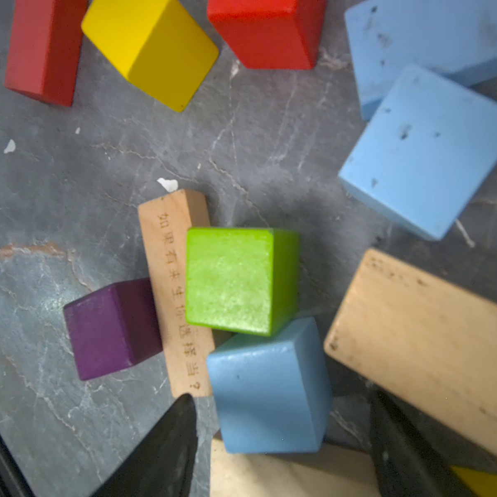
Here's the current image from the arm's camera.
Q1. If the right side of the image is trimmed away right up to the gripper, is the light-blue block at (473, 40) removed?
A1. yes

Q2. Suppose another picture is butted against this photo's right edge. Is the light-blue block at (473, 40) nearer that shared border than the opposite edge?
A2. yes

